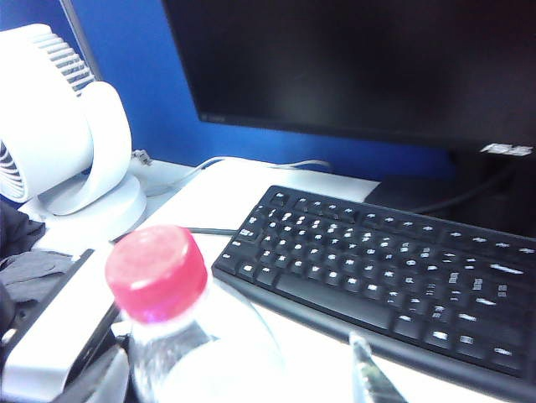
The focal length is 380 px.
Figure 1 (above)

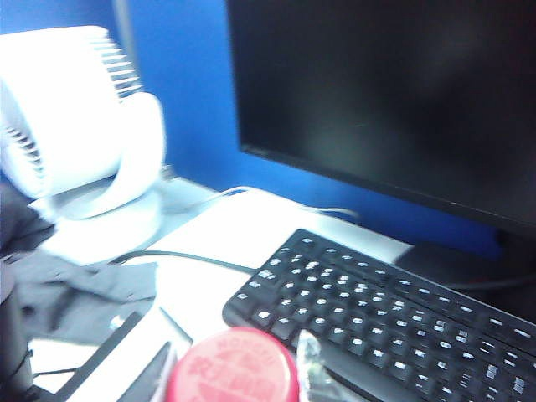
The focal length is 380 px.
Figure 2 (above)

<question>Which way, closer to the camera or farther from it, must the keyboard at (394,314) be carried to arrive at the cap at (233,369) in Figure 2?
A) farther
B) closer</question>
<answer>B)</answer>
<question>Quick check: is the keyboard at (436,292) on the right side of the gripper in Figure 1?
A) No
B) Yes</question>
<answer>B)</answer>
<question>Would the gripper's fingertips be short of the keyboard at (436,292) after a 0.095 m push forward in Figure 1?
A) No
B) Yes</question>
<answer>B)</answer>
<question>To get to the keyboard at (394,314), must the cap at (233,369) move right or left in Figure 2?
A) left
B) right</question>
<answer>B)</answer>
